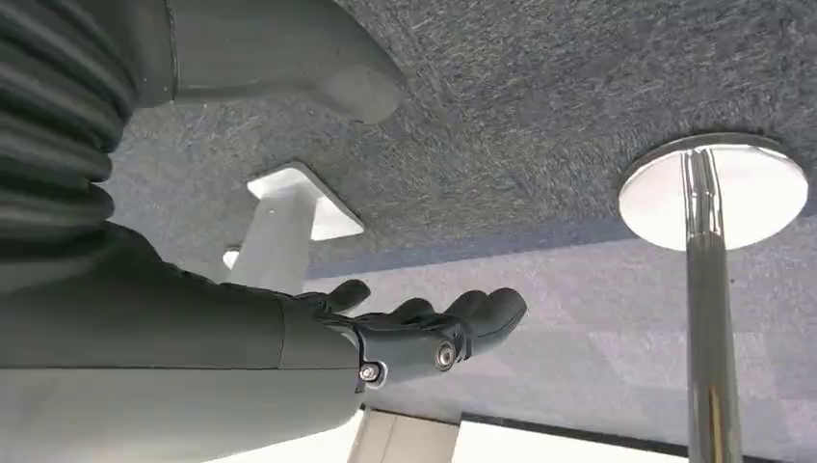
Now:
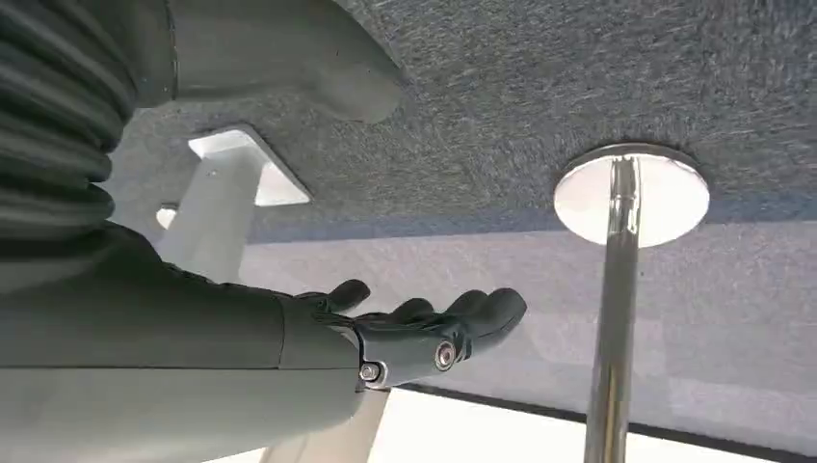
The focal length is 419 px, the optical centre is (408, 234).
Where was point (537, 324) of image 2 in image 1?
[613, 345]
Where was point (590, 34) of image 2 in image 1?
[641, 22]
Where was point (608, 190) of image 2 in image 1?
[681, 189]
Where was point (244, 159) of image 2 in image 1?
[298, 196]
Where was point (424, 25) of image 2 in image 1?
[462, 41]
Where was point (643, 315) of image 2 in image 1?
[740, 329]
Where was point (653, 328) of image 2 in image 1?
[754, 342]
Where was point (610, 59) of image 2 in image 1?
[667, 46]
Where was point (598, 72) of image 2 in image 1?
[655, 62]
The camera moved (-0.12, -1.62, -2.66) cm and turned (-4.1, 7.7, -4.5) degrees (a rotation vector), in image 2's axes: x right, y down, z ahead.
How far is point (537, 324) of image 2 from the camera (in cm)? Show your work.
In image 1: (613, 345)
Lens distortion: small
Without the rotation = (613, 345) rotated by (4.1, -7.7, 4.5) degrees = (537, 321)
Disparity in y = 321 - 324 = -3 px, too small to triangulate
Depth ≈ 164.1 cm
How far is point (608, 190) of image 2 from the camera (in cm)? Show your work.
In image 1: (681, 189)
Lens distortion: small
Without the rotation = (681, 189) rotated by (4.1, -7.7, 4.5) degrees = (612, 181)
Disparity in y = 181 - 190 = -9 px, too small to triangulate
Depth ≈ 90.9 cm
